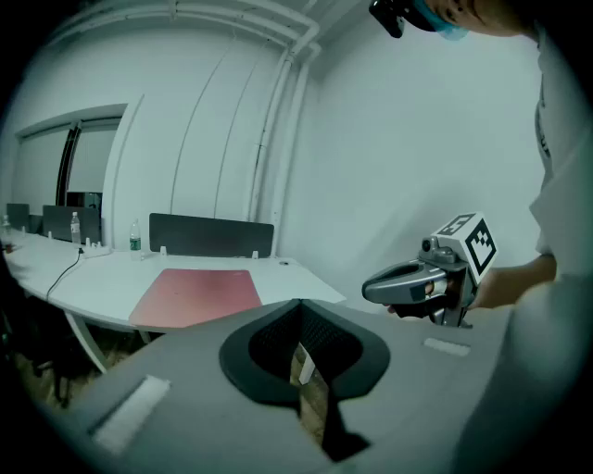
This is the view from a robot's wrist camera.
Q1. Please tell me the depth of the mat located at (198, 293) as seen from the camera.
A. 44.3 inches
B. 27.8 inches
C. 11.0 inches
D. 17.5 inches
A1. D

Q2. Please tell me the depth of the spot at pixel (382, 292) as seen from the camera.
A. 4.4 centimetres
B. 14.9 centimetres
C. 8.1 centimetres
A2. B

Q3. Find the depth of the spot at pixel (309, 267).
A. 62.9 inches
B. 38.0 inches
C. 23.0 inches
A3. B

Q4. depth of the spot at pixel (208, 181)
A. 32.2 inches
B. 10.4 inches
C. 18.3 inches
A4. A

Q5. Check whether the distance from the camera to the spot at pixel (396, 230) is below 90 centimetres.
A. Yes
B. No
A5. A

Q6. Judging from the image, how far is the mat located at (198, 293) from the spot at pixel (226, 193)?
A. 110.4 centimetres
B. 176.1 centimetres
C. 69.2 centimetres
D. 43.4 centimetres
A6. C

